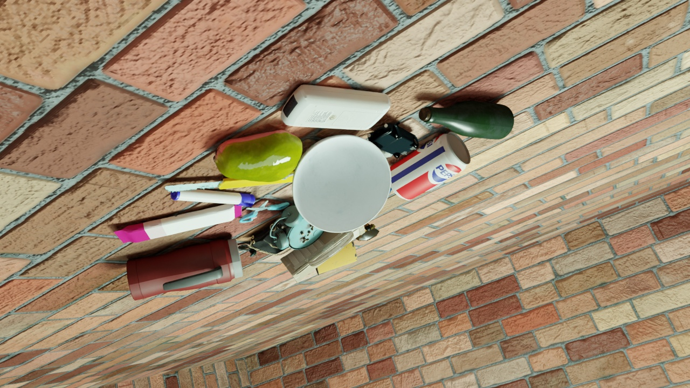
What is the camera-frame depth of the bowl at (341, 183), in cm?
72.5
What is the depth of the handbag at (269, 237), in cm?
99.7
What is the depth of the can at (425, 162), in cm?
84.7
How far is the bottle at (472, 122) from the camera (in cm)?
72.6
